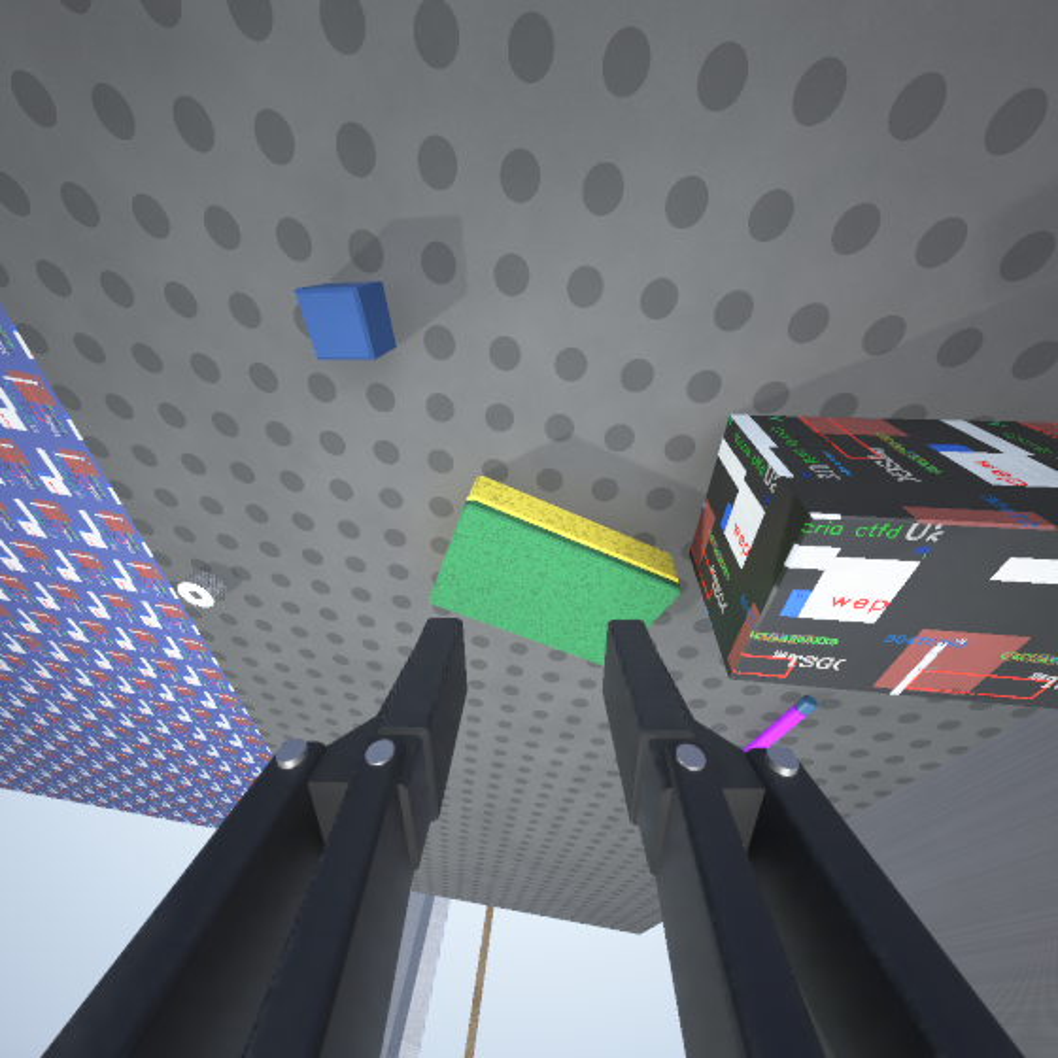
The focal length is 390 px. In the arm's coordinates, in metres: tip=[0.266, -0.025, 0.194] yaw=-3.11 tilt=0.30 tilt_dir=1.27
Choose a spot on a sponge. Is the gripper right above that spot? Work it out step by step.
Sponge: at (548, 573)
Where the gripper would land: (556, 483)
Offset right in the image ≈ -0.001 m
Offset up in the image ≈ -0.033 m
Image right, in the arm's axes = (cos(yaw), sin(yaw)) = (cos(-3.11), sin(-3.11)) = (-1.000, -0.032)
Image up, in the arm's axes = (-sin(yaw), cos(yaw)) = (0.032, -1.000)
Move = offset right · image right + offset up · image up = -0.001 · (-1.000, -0.032) + (-0.033) · (0.032, -1.000) = (0.000, 0.033) m
New position = tip + move = (0.266, -0.025) + (0.000, 0.033) = (0.266, 0.008) m
Length of the move = √(0.000² + 0.033²) = 0.033 m
Lined up (within 0.02 m)? 0.033 ≥ 0.02, so no
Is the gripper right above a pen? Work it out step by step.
Pen: at (784, 722)
Where the gripper would land: (556, 483)
Offset right in the image ≈ 0.166 m
Offset up in the image ≈ -0.175 m
Image right, in the arm's axes = (cos(yaw), sin(yaw)) = (cos(-3.11), sin(-3.11)) = (-1.000, -0.032)
Image up, in the arm's axes = (-sin(yaw), cos(yaw)) = (0.032, -1.000)
Move = offset right · image right + offset up · image up = 0.166 · (-1.000, -0.032) + (-0.175) · (0.032, -1.000) = (-0.172, 0.170) m
New position = tip + move = (0.266, -0.025) + (-0.172, 0.170) = (0.094, 0.145) m
Length of the move = √((-0.172)² + 0.170²) = 0.242 m
Lined up (within 0.02 m)? 0.242 ≥ 0.02, so no
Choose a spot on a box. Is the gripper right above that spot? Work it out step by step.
Box: at (885, 556)
Where the gripper would land: (556, 483)
Offset right in the image ≈ 0.092 m
Offset up in the image ≈ 0.025 m, after correcting for the viewing angle (in raw pixels, the point is below the landing spot)
Image right, in the arm's axes = (cos(yaw), sin(yaw)) = (cos(-3.11), sin(-3.11)) = (-1.000, -0.032)
Image up, in the arm's axes = (-sin(yaw), cos(yaw)) = (0.032, -1.000)
Move = offset right · image right + offset up · image up = 0.092 · (-1.000, -0.032) + 0.025 · (0.032, -1.000) = (-0.091, -0.028) m
New position = tip + move = (0.266, -0.025) + (-0.091, -0.028) = (0.175, -0.053) m
Length of the move = √((-0.091)² + (-0.028)²) = 0.095 m
Lined up (within 0.02 m)? 0.095 ≥ 0.02, so no
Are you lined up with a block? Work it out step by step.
Block: at (346, 320)
Where the gripper would land: (556, 483)
Offset right in the image ≈ -0.074 m
Offset up in the image ≈ 0.071 m
Image right, in the arm's axes = (cos(yaw), sin(yaw)) = (cos(-3.11), sin(-3.11)) = (-1.000, -0.032)
Image up, in the arm's axes = (-sin(yaw), cos(yaw)) = (0.032, -1.000)
Move = offset right · image right + offset up · image up = -0.074 · (-1.000, -0.032) + 0.071 · (0.032, -1.000) = (0.076, -0.069) m
New position = tip + move = (0.266, -0.025) + (0.076, -0.069) = (0.342, -0.094) m
Length of the move = √(0.076² + (-0.069)²) = 0.103 m
Lined up (within 0.02 m)? 0.103 ≥ 0.02, so no
